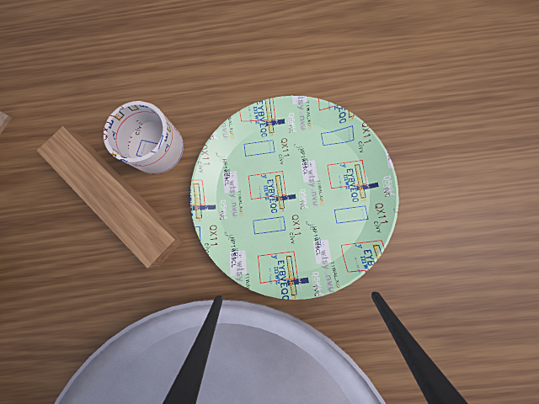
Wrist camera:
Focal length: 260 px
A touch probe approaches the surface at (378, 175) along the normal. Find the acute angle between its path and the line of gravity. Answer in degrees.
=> 29°
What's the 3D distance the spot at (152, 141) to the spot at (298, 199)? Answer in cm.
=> 12 centimeters
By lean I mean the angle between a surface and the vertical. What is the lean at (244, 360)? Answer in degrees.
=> 90°
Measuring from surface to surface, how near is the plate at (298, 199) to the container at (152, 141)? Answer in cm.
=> 2 centimeters
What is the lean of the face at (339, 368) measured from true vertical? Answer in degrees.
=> 59°
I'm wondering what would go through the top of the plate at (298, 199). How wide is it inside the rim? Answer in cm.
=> 14 centimeters
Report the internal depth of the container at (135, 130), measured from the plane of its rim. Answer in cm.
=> 2 centimeters
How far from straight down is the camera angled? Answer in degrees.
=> 10°
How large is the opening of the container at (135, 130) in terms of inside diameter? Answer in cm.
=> 4 centimeters
